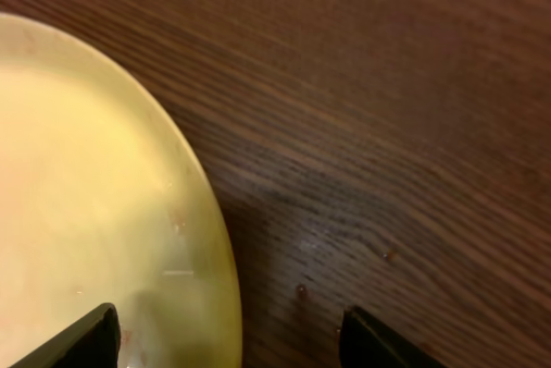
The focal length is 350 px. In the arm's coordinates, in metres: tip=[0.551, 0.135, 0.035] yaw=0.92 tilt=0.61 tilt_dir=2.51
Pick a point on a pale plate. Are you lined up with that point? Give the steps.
Pale plate: at (53, 207)
Going straight down, the gripper lands at: (229, 306)
Offset right in the image ≈ -0.066 m
Offset up in the image ≈ 0.035 m
Image right, in the arm's axes = (cos(yaw), sin(yaw)) = (cos(0.92), sin(0.92)) = (0.606, 0.796)
Image up, in the arm's axes = (-sin(yaw), cos(yaw)) = (-0.796, 0.606)
Move = offset right × image right + offset up × image up = -0.066 × (0.606, 0.796) + 0.035 × (-0.796, 0.606) = (-0.068, -0.031) m
New position = tip + move = (0.551, 0.135) + (-0.068, -0.031) = (0.483, 0.104) m
Length of the move = √((-0.068)² + (-0.031)²) = 0.075 m
Lined up (within 0.02 m)? 0.075 ≥ 0.02, so no
